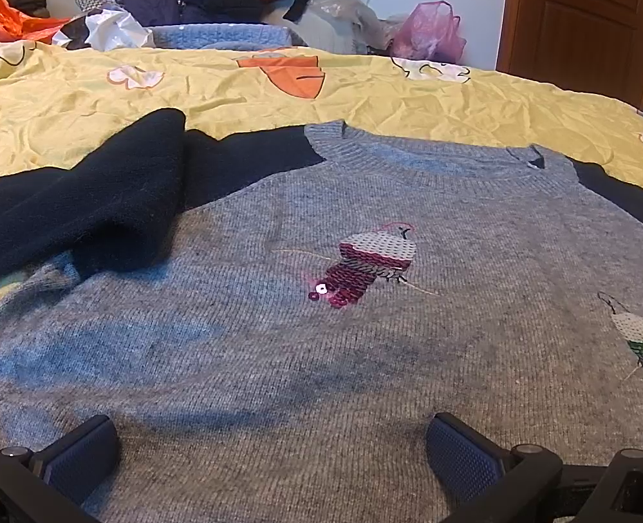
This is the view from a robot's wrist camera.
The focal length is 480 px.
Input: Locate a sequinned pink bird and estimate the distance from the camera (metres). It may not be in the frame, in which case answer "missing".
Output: (367,264), 0.217 meters
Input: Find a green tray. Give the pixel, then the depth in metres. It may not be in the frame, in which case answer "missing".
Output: missing
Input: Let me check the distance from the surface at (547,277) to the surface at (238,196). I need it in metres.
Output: 0.165 meters
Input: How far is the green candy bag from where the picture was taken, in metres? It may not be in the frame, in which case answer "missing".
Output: missing
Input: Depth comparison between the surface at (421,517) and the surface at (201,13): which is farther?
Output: the surface at (201,13)
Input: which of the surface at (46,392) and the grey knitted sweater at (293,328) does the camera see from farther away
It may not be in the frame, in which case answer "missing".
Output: the grey knitted sweater at (293,328)
